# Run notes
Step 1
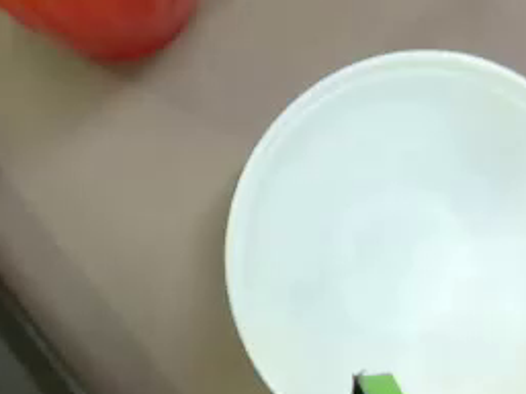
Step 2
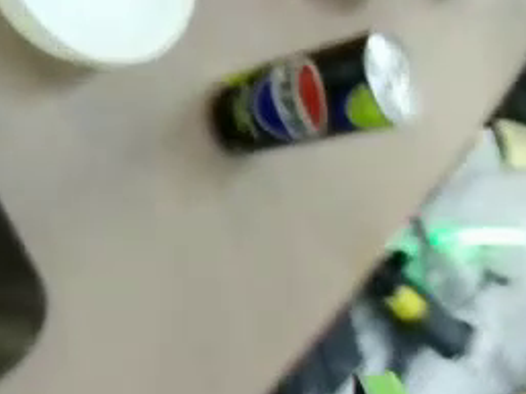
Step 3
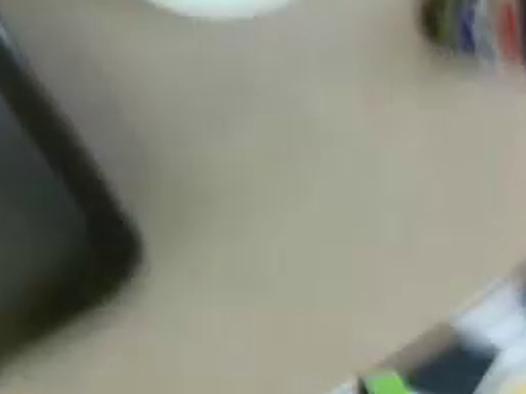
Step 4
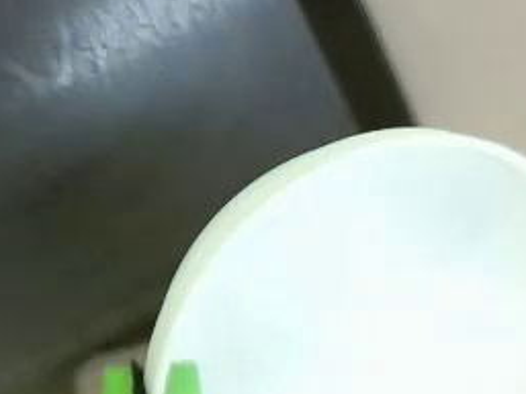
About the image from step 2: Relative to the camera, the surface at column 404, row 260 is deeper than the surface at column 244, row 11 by 31.8 cm.
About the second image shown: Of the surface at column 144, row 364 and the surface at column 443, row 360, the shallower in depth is the surface at column 144, row 364.
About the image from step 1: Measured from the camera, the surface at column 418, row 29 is 26.0 cm away.
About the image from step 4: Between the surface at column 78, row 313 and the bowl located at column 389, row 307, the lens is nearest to the bowl located at column 389, row 307.
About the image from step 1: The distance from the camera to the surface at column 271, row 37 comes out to 25.1 cm.
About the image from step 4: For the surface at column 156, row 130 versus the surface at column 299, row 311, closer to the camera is the surface at column 299, row 311.
